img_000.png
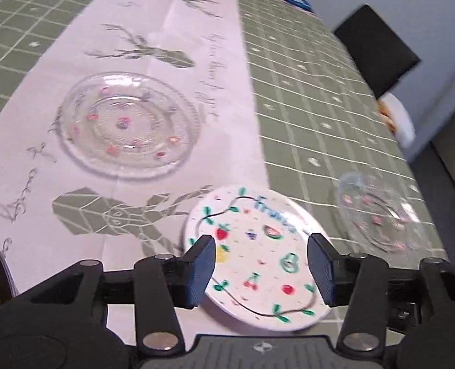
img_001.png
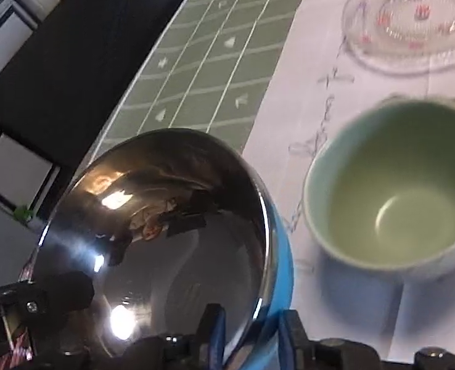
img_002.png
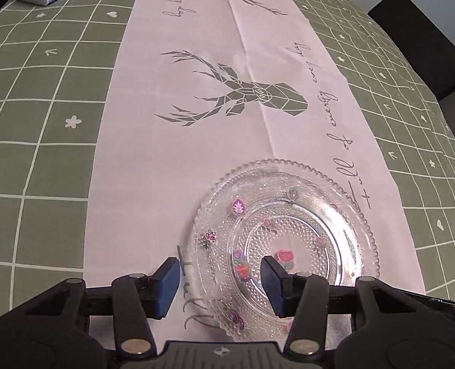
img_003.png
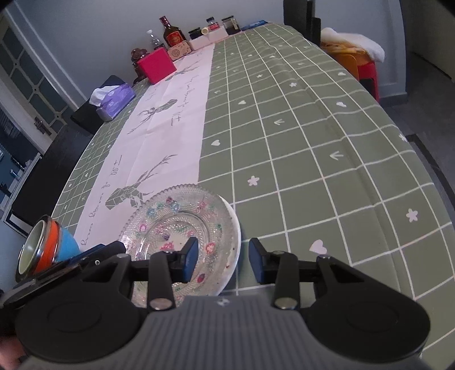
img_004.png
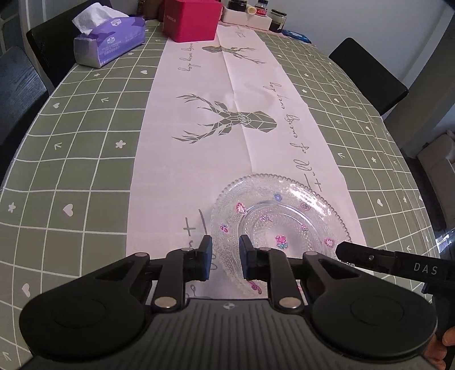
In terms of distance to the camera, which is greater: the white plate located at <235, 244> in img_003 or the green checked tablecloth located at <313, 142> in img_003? The green checked tablecloth
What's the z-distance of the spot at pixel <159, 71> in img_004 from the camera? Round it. About 35 centimetres
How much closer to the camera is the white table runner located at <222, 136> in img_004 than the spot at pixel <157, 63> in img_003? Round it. 43 centimetres
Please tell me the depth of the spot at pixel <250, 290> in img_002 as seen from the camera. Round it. About 18 centimetres
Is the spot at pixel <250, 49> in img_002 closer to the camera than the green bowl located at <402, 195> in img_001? No
